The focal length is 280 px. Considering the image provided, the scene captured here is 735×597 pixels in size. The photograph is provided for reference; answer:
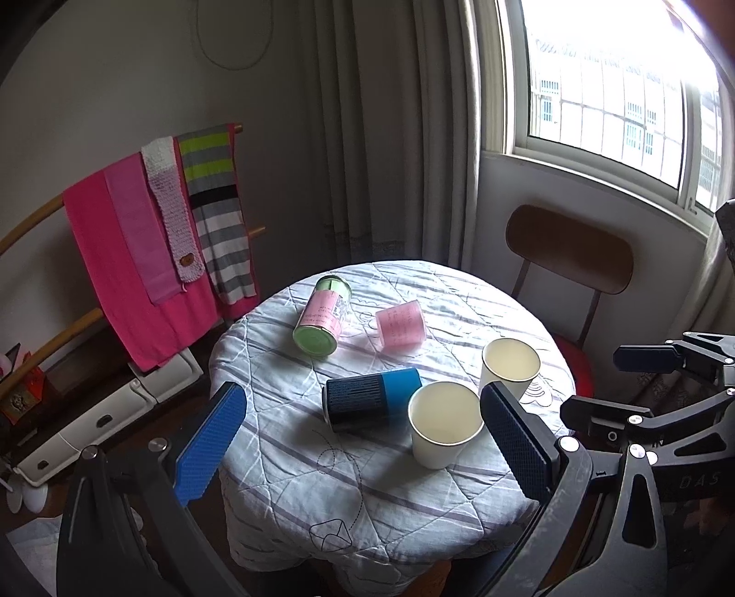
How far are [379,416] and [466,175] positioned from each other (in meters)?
0.81

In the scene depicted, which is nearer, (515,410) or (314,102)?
(515,410)

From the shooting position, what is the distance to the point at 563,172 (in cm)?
63.9

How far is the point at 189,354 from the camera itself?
1.06 m

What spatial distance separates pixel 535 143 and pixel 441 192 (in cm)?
42.4

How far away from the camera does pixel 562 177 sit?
0.65 metres

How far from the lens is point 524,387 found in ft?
0.85

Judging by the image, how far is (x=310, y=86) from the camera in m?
1.05

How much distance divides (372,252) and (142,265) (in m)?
1.03

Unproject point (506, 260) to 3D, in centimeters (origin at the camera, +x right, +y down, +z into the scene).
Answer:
(51.8, -15.1, 91.4)

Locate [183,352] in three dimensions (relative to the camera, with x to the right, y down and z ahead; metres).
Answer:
(-0.760, 0.214, 1.025)

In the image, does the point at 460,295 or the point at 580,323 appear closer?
the point at 460,295

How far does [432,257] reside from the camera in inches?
41.73

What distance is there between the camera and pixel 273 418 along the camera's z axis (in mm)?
330

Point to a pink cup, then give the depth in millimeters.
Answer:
(400, 323), 399 millimeters

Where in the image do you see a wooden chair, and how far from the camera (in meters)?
[570,250], 0.671 meters

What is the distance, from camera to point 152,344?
0.88 metres

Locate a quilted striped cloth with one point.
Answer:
(368, 496)

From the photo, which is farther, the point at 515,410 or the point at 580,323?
the point at 580,323

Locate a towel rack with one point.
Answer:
[53, 353]

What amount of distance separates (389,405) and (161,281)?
97.4cm
